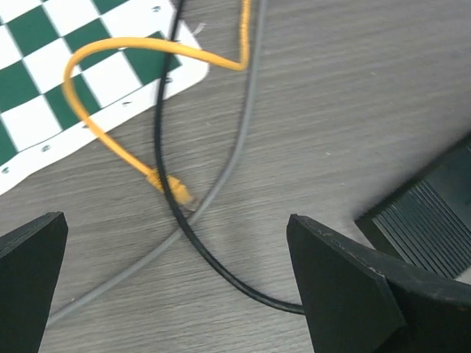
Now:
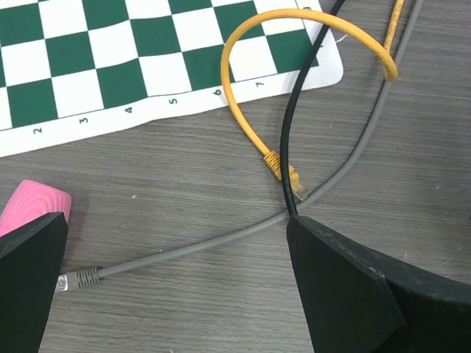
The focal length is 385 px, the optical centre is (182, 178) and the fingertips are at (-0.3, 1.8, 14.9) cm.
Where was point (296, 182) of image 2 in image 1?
[183, 194]
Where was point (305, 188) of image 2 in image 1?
[195, 196]
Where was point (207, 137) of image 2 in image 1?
[88, 174]
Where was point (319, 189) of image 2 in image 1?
[211, 192]
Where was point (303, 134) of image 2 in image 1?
[183, 141]
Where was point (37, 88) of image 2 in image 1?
out of view
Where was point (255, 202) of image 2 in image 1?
[152, 224]
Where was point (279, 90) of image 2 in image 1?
[148, 103]
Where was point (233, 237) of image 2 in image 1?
[138, 265]
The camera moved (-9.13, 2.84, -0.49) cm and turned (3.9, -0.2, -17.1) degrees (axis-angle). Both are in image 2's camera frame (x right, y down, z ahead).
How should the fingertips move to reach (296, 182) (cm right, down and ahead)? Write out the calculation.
In image 1: (183, 194)
Lens distortion: small
With the camera's turn undone = (183, 194) rotated by (-3.9, 0.2, 17.1) degrees = (176, 220)
Parallax in x = 176 - 296 = -120 px
Pixels from centre = 176 - 182 = -6 px
Depth = (focal length · move right - pixels from centre · move ahead) / parallax = (385 · (-9.13) - (-6) · (-0.49)) / (-120) = (-3515.05 - 2.94) / (-120) = -3517.99 / (-120) = 29.3 cm
Right of the camera = (x - centre x) · depth / focal length = (296 - 182) · 29.3 / 385 = 8.7 cm
Down from the camera = (y - centre y) · depth / focal length = (182 - 178) · 29.3 / 385 = 0.3 cm
From the fingertips = (right, down, depth) - fingertips = (8.7, 0.3, 29.3) - (-0.3, 1.8, 14.9) = (9.0, -1.5, 14.4) cm
If I closed now, would that point be between the fingertips? no
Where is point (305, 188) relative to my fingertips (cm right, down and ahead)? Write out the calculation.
In image 1: (195, 196)
Lens distortion: small
With the camera's turn undone = (195, 196) rotated by (-3.9, 0.2, 17.1) degrees = (187, 225)
Parallax in x = 187 - 305 = -118 px
Pixels from centre = 187 - 182 = 5 px
Depth = (focal length · move right - pixels from centre · move ahead) / parallax = (385 · (-9.13) - 5 · (-0.49)) / (-118) = (-3515.05 - (-2.45)) / (-118) = -3512.6 / (-118) = 29.8 cm
Right of the camera = (x - centre x) · depth / focal length = (305 - 182) · 29.8 / 385 = 9.5 cm
Down from the camera = (y - centre y) · depth / focal length = (188 - 178) · 29.8 / 385 = 0.8 cm
From the fingertips = (right, down, depth) - fingertips = (9.5, 0.8, 29.8) - (-0.3, 1.8, 14.9) = (9.8, -1.0, 14.9) cm
If I closed now, would that point be between the fingertips? no
